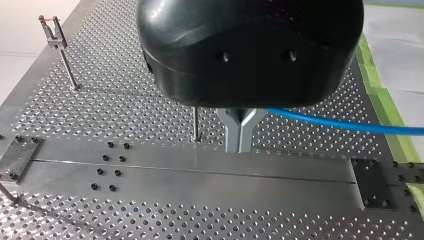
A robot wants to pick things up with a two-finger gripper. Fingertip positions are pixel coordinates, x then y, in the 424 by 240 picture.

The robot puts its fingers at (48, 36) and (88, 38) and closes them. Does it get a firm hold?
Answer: No

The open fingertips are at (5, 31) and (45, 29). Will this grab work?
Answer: No

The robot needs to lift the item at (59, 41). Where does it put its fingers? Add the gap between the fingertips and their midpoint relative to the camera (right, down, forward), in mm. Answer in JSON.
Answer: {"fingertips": [[34, 30], [73, 32]], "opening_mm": 73, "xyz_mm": [-305, -185, 576]}

